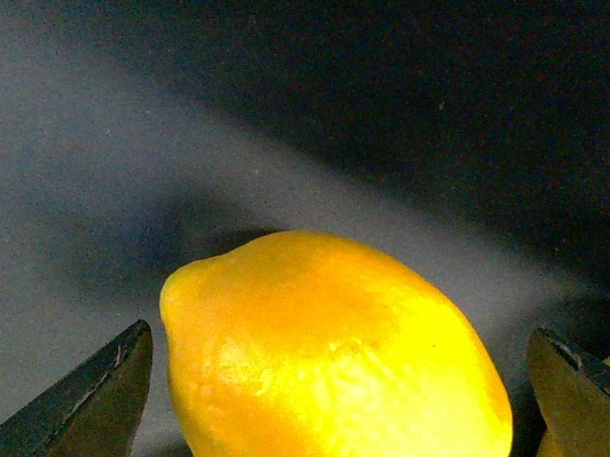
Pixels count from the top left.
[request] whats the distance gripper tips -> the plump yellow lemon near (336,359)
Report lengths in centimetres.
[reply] 2.4cm
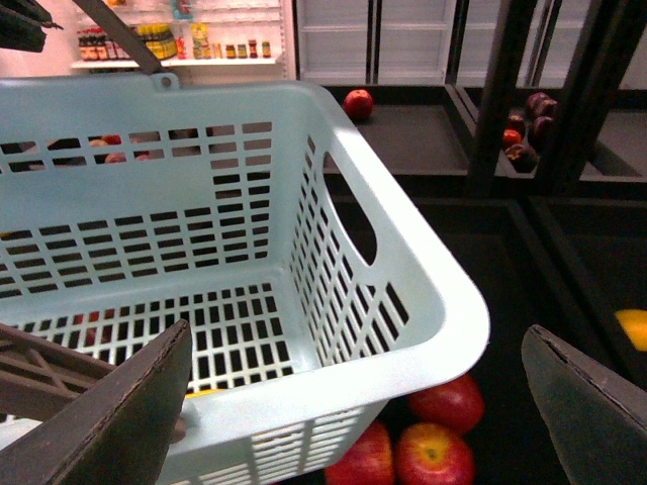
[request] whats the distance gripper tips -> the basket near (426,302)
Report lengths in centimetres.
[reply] 9.0cm
